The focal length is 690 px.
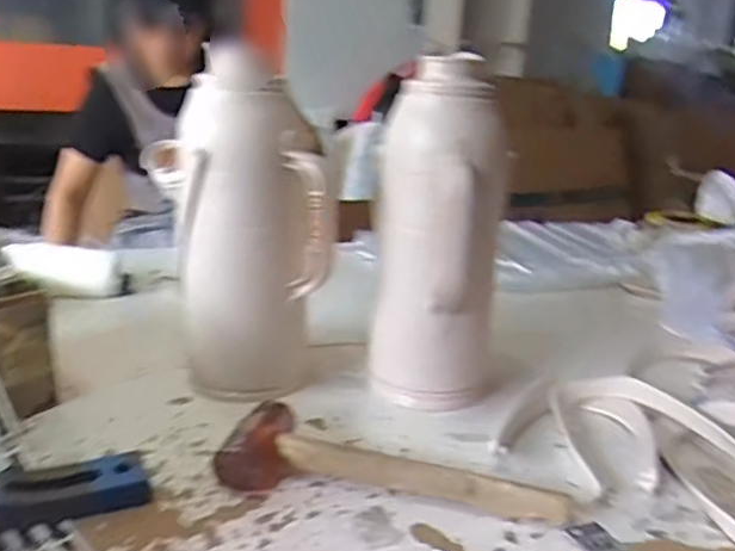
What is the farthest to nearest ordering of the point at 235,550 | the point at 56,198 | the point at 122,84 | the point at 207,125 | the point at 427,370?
the point at 56,198
the point at 122,84
the point at 427,370
the point at 207,125
the point at 235,550

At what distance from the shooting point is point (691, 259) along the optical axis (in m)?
1.008

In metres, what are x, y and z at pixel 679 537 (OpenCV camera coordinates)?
(0.251, 0.211, 0.551)

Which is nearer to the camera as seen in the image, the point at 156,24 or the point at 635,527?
the point at 635,527

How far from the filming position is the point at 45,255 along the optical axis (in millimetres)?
1032

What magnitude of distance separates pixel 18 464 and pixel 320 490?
25.3 centimetres

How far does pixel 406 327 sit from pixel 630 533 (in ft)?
0.958

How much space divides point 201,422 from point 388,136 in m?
0.352

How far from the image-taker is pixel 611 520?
0.570m

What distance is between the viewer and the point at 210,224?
0.696 metres

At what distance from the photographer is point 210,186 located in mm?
681

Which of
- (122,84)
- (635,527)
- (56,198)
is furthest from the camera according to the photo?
(56,198)

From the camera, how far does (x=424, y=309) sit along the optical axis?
0.713 meters

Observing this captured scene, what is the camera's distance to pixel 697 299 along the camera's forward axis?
1030 mm

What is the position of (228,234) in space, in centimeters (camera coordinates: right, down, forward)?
(-14.1, -4.2, 70.0)

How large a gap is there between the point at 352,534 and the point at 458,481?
0.096 metres

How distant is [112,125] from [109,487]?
1293 mm

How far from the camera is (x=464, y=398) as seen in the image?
749 millimetres

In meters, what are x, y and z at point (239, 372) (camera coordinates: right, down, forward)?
(-0.137, 0.104, 0.736)

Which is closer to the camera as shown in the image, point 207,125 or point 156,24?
point 207,125

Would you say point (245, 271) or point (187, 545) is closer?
point (187, 545)

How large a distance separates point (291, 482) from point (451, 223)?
281 millimetres

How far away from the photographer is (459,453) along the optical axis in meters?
0.670
